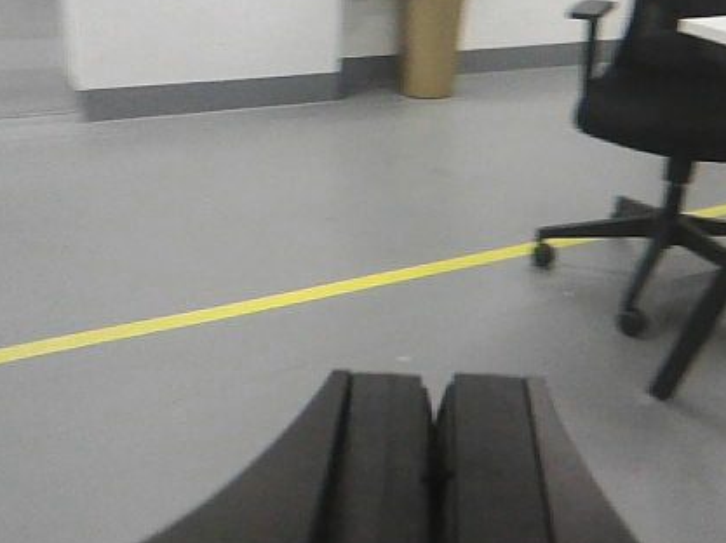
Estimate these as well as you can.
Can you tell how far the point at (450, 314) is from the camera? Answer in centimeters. Approx. 200.2 cm.
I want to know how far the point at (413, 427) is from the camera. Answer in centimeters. Approx. 10.7 cm.
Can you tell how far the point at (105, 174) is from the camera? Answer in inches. Approx. 108.7 in.
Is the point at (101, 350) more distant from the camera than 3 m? No.
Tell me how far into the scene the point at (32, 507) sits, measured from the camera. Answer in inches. Approx. 55.6 in.
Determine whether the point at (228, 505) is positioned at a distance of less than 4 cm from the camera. No.
